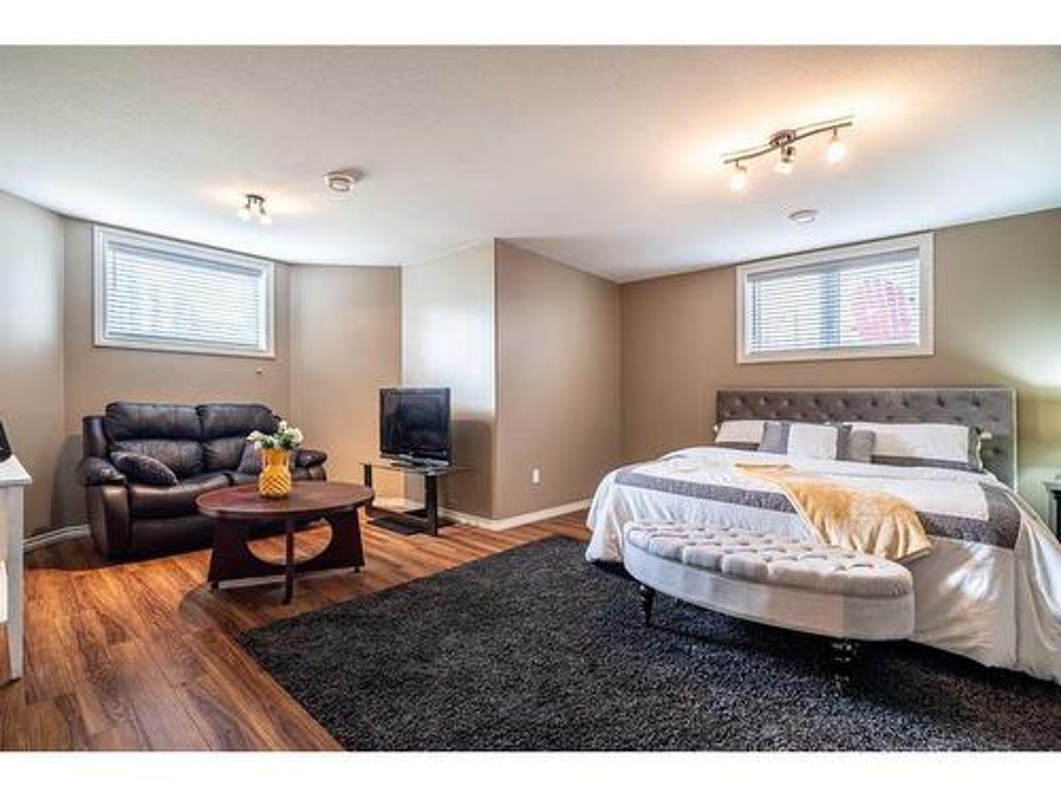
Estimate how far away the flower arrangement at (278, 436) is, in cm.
287.5
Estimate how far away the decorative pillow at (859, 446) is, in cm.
333.0
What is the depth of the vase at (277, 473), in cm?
282.9
